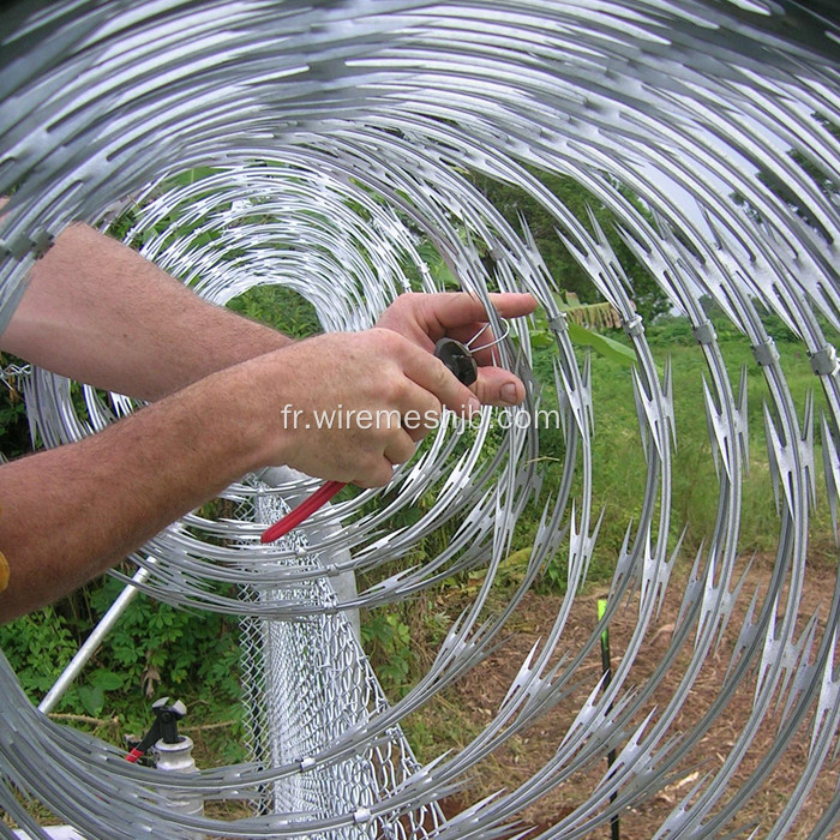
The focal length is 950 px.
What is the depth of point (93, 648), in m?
1.062
